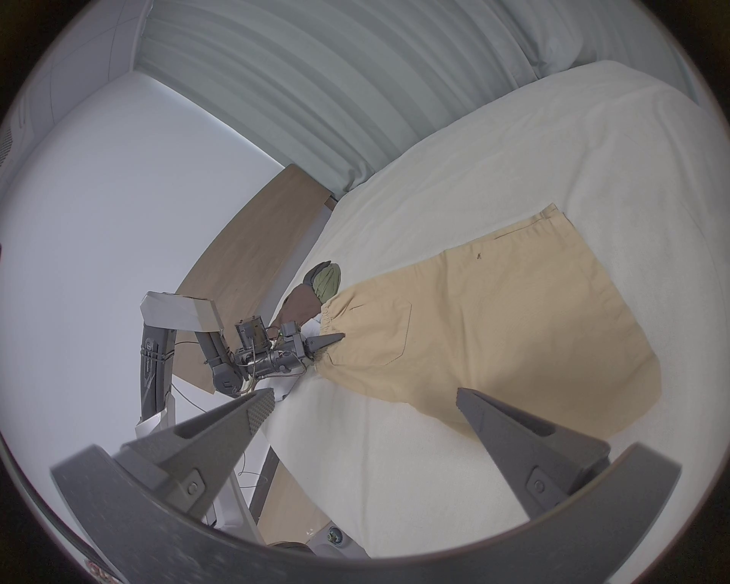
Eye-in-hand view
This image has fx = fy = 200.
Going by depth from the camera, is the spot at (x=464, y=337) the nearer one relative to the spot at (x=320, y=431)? Yes
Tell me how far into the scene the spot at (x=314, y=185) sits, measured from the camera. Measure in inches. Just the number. 52.6
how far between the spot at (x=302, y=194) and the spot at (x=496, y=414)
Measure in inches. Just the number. 58.8
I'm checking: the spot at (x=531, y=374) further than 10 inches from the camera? No
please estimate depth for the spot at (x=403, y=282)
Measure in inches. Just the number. 13.1
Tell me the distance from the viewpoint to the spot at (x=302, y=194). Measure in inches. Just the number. 49.8
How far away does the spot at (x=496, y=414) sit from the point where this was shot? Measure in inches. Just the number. 2.5
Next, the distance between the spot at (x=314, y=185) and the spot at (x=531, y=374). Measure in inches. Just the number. 61.8
